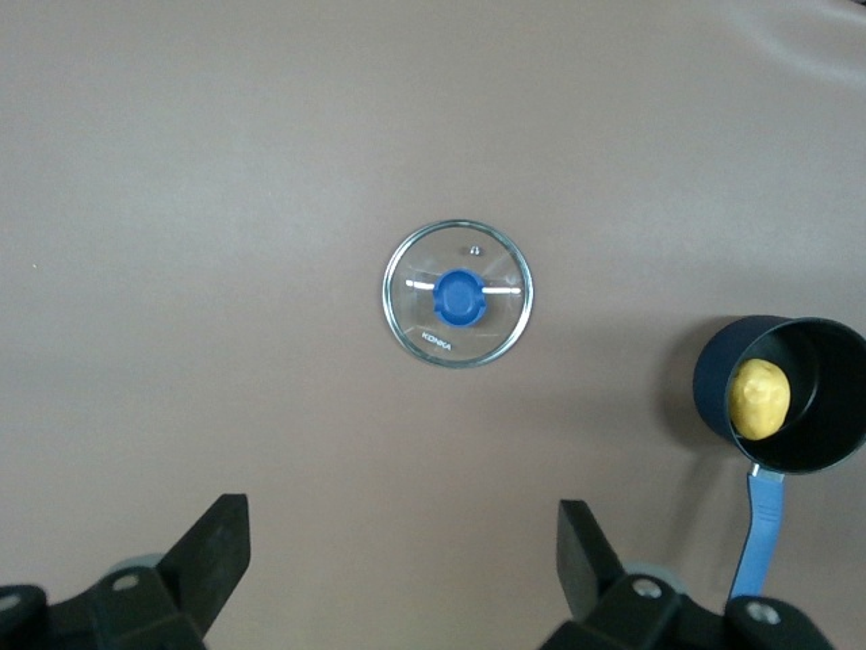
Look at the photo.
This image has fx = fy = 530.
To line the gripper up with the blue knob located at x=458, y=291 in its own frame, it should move 0.032 m to the right and 0.069 m up.
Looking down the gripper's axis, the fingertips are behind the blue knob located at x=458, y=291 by 0.400 m.
